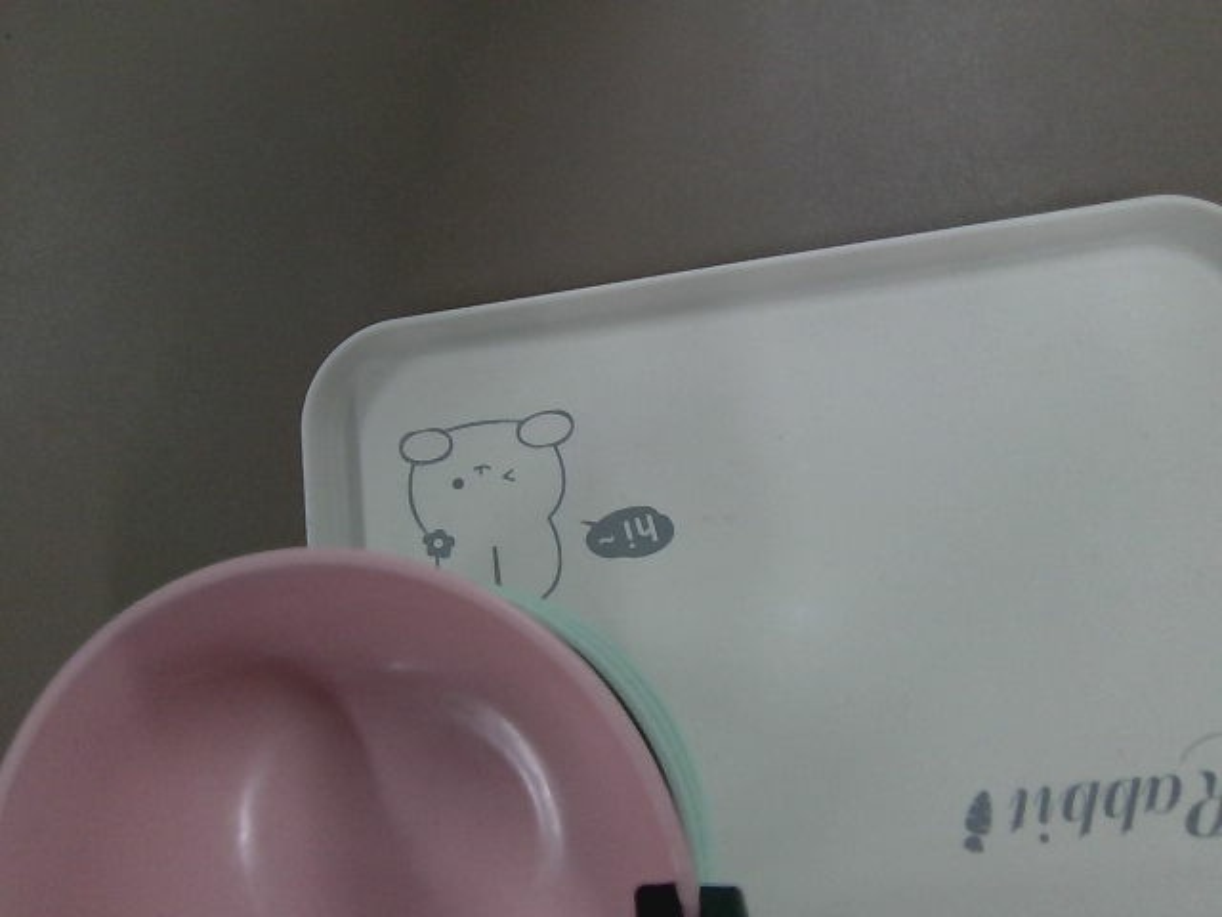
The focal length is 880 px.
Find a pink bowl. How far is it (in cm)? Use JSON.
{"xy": [329, 734], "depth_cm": 22.2}
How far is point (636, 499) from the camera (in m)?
0.282
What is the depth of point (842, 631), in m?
0.268
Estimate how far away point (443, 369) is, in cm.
29.8
